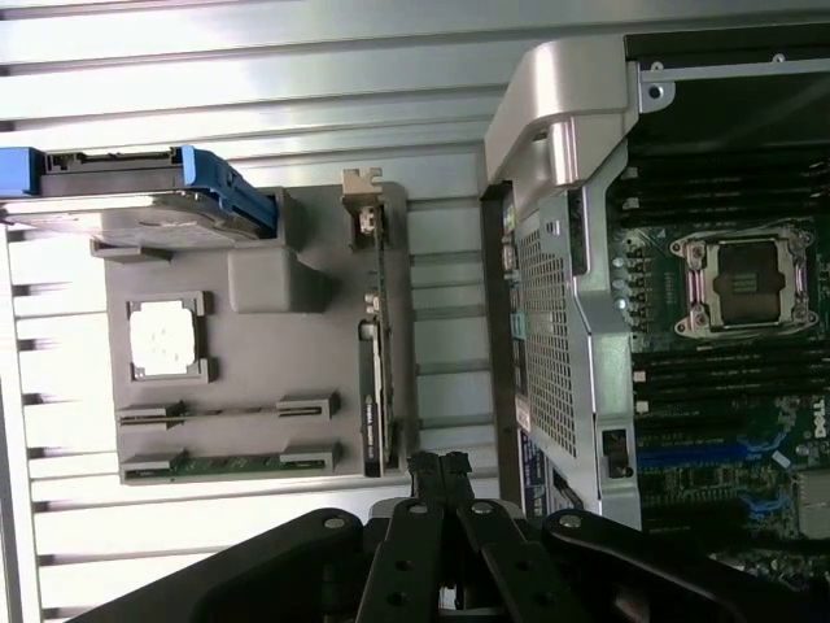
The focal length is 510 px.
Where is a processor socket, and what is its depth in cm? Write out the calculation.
Position in the image: (747, 275)
Edge pixels: (688, 285), (806, 280)
Size in pixels = sqrt((806 - 688)^2 + (285 - 280)^2) = 118 px
True size: about 8.3 cm
Distance from the camera = focal length * true size / size in pixels = 510 * 8.3 / 118 = 35.9 cm
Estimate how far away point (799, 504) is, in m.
0.355
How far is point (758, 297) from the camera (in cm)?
35.3
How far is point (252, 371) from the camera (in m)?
0.362
